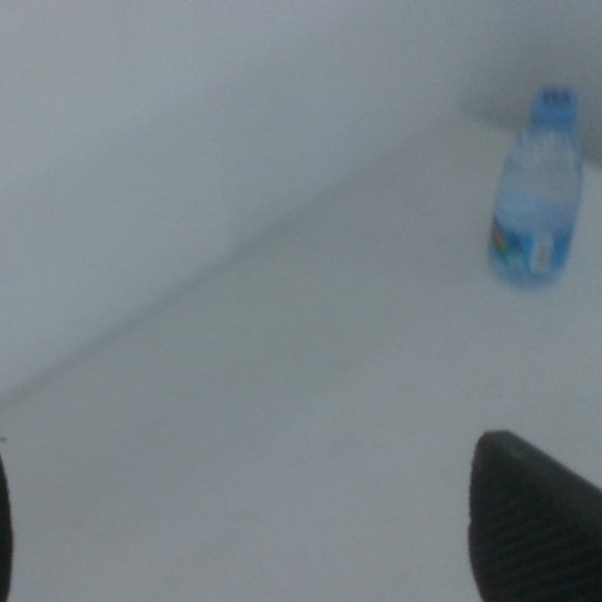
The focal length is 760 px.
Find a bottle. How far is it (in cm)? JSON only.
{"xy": [539, 193], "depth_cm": 58.8}
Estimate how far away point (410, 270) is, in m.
0.71
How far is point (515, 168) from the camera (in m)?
0.59
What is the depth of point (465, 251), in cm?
71.0
